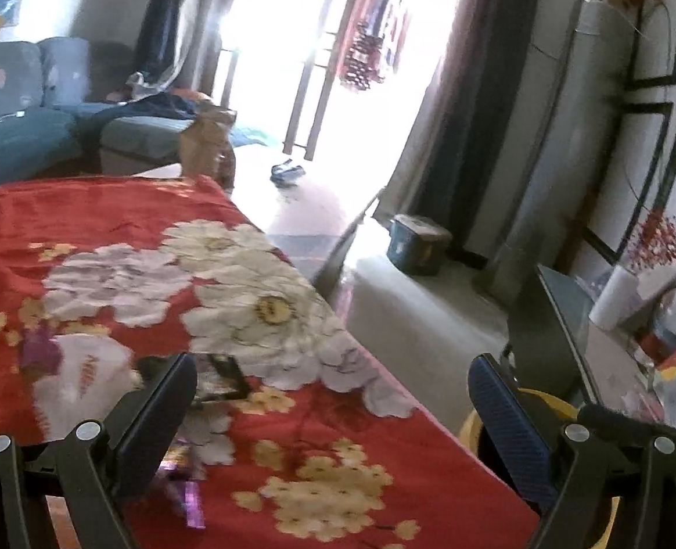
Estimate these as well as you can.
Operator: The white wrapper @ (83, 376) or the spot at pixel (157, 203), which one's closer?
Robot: The white wrapper @ (83, 376).
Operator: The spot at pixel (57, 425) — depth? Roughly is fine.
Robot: 0.14 metres.
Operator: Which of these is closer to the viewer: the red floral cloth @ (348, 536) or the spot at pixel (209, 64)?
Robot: The red floral cloth @ (348, 536).
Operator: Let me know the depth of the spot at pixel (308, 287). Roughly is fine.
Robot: 0.40 metres.
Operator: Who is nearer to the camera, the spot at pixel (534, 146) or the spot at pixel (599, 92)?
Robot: The spot at pixel (599, 92).
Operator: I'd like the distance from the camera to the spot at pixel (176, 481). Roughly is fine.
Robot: 0.17 metres.
